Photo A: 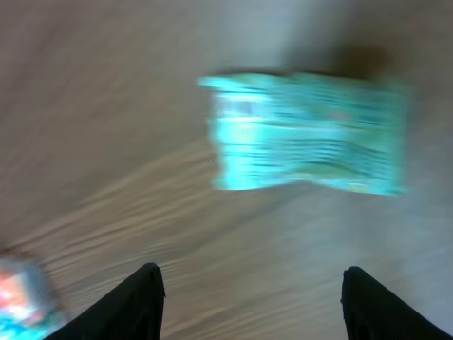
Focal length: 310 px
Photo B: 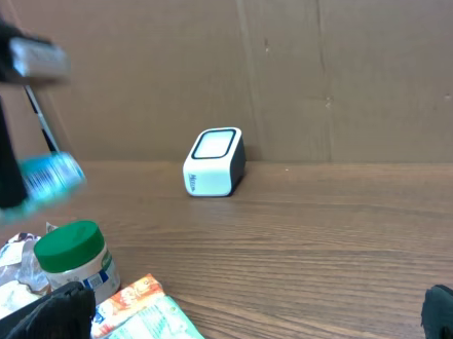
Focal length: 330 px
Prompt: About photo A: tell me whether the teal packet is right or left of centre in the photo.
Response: Right.

